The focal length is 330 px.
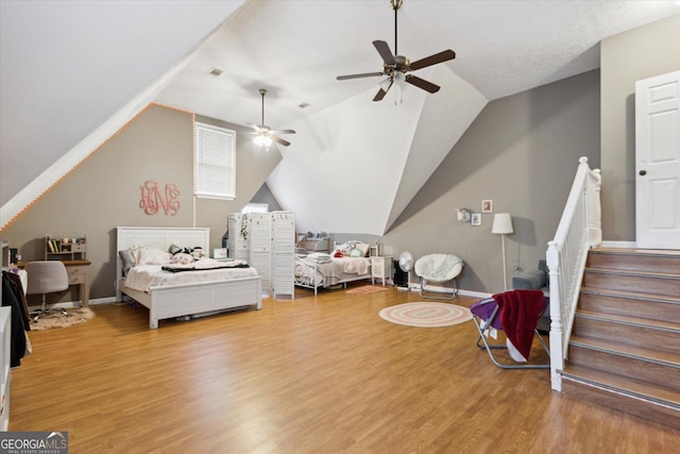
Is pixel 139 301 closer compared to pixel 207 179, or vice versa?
pixel 139 301

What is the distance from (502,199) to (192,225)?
6150 mm

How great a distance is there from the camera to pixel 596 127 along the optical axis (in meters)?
4.89

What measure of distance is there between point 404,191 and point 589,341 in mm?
4508

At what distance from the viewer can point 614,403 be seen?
242 centimetres

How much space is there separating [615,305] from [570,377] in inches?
34.9

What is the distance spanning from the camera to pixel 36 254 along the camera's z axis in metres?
5.21

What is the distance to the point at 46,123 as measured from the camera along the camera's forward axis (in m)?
2.29

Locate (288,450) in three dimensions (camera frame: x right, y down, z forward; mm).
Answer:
(-309, 1338, 1952)

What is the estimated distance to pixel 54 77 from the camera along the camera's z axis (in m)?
2.03

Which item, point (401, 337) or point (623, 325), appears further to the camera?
point (401, 337)

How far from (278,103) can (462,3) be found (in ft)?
12.0

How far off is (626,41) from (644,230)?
231 centimetres

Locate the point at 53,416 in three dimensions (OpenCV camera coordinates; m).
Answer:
(-2.01, 1.33, 2.29)

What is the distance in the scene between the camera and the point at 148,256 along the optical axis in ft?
18.6

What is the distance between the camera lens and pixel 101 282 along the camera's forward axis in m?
5.78

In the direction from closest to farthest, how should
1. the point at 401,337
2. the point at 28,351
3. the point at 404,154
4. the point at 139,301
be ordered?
the point at 28,351
the point at 401,337
the point at 139,301
the point at 404,154

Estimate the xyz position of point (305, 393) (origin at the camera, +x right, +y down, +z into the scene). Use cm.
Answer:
(-28, 135, 263)

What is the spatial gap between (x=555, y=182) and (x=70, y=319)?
7736 millimetres

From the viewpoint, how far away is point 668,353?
252 cm

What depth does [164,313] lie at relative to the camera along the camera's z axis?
446cm

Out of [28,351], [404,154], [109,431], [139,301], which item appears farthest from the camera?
[404,154]

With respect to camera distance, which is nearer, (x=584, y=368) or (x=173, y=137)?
(x=584, y=368)
